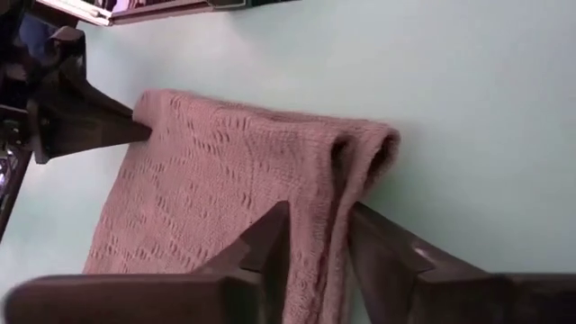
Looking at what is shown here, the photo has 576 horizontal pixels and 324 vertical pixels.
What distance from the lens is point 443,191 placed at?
10.9 centimetres

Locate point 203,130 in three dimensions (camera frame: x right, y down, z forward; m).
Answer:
(-0.057, -0.022, 0.190)

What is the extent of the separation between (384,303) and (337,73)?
0.117 metres

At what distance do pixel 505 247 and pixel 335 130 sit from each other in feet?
0.233

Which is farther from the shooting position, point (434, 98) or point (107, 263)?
point (107, 263)

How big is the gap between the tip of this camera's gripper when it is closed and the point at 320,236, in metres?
0.015

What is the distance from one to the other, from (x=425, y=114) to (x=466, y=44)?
1.24 inches

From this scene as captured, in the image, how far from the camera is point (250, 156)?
0.158m

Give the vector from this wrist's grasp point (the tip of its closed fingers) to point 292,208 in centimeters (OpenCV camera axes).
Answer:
(-0.9, 0.1, 2.5)

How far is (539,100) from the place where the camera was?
0.097 meters

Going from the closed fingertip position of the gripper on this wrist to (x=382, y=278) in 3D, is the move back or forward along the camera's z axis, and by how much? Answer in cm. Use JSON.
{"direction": "back", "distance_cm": 3.7}

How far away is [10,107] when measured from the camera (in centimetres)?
19.5

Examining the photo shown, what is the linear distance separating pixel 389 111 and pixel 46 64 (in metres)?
0.258

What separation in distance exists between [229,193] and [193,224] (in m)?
0.040

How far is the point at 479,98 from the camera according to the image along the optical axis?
4.27 inches

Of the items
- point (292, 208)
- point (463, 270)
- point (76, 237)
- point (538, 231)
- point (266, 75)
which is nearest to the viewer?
point (463, 270)

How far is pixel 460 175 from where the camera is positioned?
106 mm

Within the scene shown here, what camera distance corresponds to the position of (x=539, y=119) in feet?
0.314

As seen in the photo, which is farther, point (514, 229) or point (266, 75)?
point (266, 75)

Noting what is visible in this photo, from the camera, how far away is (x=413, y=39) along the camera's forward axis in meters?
0.131

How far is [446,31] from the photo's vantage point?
0.122 meters

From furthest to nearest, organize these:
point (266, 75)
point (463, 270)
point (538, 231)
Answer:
point (266, 75) > point (538, 231) > point (463, 270)

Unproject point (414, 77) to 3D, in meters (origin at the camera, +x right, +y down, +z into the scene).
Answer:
(0.054, -0.038, 0.127)

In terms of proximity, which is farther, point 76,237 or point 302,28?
point 76,237

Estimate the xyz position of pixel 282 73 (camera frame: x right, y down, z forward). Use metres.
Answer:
(-0.005, -0.057, 0.182)

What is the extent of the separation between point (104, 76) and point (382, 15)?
378 millimetres

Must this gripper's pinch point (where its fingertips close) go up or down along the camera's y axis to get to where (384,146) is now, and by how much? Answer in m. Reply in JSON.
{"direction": "up", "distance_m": 0.026}
